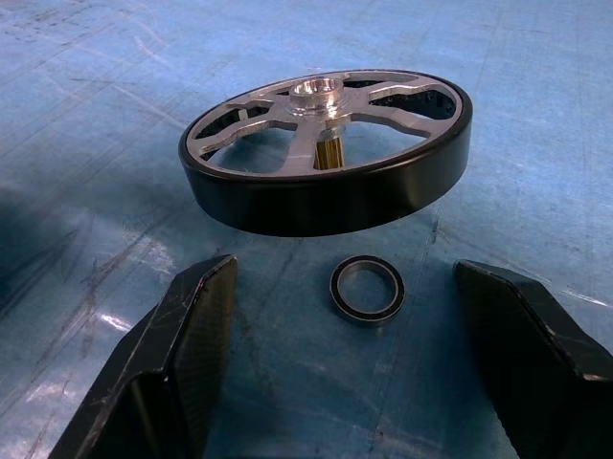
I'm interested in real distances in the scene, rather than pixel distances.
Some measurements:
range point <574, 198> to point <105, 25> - 24.7 centimeters.
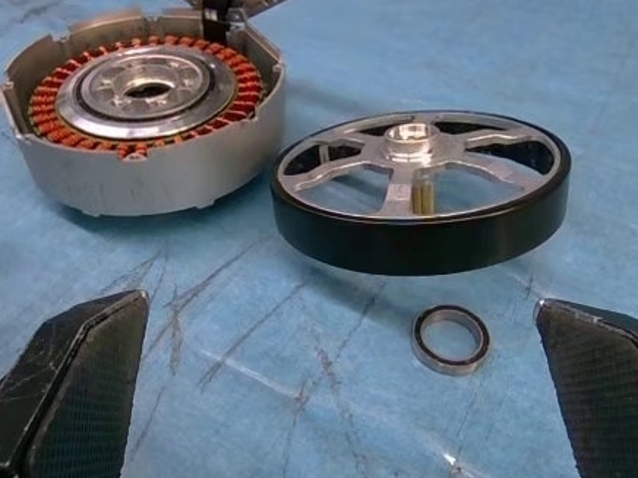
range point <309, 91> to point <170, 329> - 12.6 centimeters.
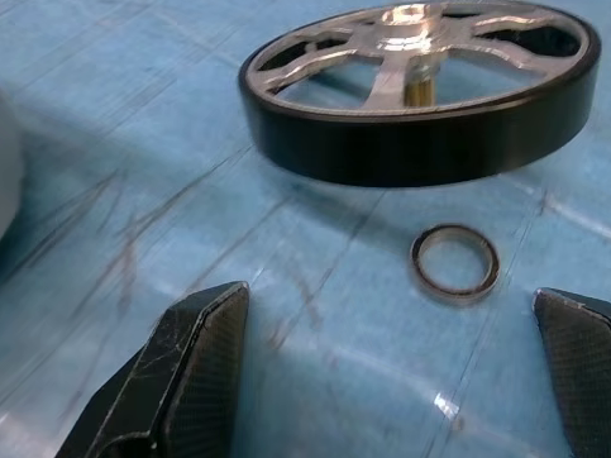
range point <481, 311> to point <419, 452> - 3.2 centimeters.
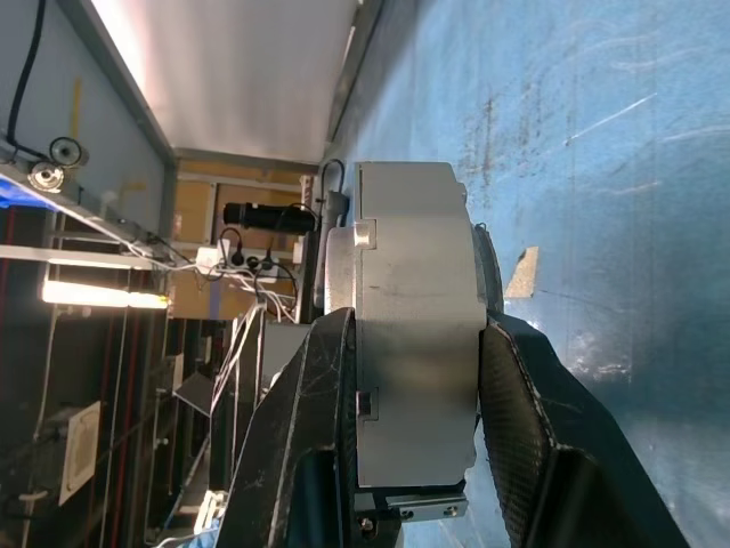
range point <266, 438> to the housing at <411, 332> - 3.5 centimeters.
